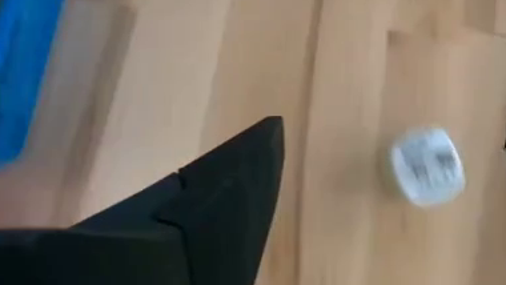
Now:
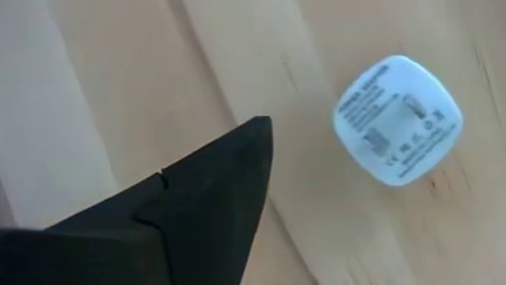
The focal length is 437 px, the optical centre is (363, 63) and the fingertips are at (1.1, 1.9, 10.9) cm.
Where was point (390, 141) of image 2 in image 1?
[428, 174]
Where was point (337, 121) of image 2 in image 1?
[395, 153]
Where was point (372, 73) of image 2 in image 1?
[424, 133]
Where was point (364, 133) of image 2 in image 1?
[412, 164]
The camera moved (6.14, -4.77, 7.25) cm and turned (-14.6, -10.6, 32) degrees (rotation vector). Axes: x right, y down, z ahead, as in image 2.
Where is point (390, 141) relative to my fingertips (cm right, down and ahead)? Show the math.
Same point in image 1: (428, 174)
Lens distortion: small
With the camera's turn undone = (428, 174) rotated by (14.6, 10.6, -32) degrees = (529, -7)
Parallax in y = -7 - 141 = -148 px
Pixels from centre = -7 - 63 = -70 px
Depth = (focal length × move down - pixels from centre × move ahead) / parallax = (437 × (-4.77) - (-70) × 7.25) / (-148) = (-2084.49 - (-507.5)) / (-148) = -1576.99 / (-148) = 10.7 cm
Right of the camera = (x - centre x) × depth / focal length = (390 - 363) × 10.7 / 437 = 0.7 cm
Down from the camera = (y - centre y) × depth / focal length = (141 - 63) × 10.7 / 437 = 1.9 cm
From the fingertips = (right, down, depth) - fingertips = (0.7, 1.9, 10.7) - (1.1, 1.9, 10.9) = (-0.4, 0.0, -0.2) cm
If I closed now, would that point be between the fingertips? yes
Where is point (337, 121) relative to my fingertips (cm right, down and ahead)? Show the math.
Same point in image 1: (395, 153)
Lens distortion: small
With the camera's turn undone = (395, 153) rotated by (14.6, 10.6, -32) degrees = (487, -7)
Parallax in x = 487 - 337 = 150 px
Pixels from centre = 487 - 363 = 124 px
Depth = (focal length × move right - pixels from centre × move ahead) / parallax = (437 × 6.14 - 124 × 7.25) / 150 = (2683.18 - 899) / 150 = 1784.18 / 150 = 11.9 cm
Right of the camera = (x - centre x) × depth / focal length = (337 - 363) × 11.9 / 437 = -0.7 cm
Down from the camera = (y - centre y) × depth / focal length = (121 - 63) × 11.9 / 437 = 1.6 cm
From the fingertips = (right, down, depth) - fingertips = (-0.7, 1.6, 11.9) - (1.1, 1.9, 10.9) = (-1.8, -0.3, 1.0) cm
If I closed now, would that point be between the fingertips? maybe
